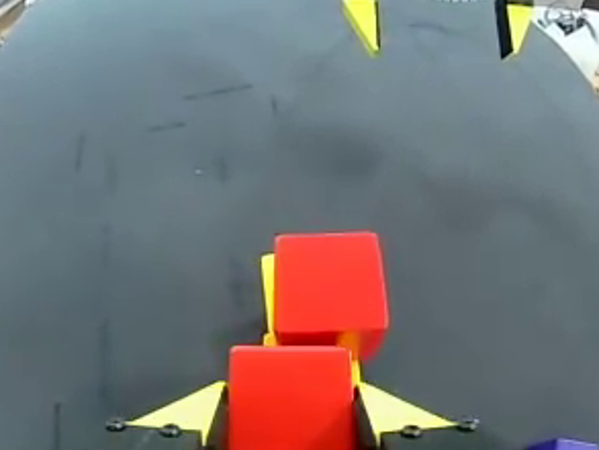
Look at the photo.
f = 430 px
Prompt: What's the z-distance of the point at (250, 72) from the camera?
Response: 0.364 meters.

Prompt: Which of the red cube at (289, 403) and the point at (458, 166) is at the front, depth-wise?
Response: The red cube at (289, 403).

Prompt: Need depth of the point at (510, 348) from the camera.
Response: 0.222 meters.

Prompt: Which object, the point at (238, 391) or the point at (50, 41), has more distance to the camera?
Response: The point at (50, 41).

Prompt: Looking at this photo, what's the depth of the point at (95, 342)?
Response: 0.227 meters.

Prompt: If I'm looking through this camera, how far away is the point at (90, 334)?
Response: 0.230 meters.

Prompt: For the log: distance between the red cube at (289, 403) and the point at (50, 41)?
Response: 0.523 meters.

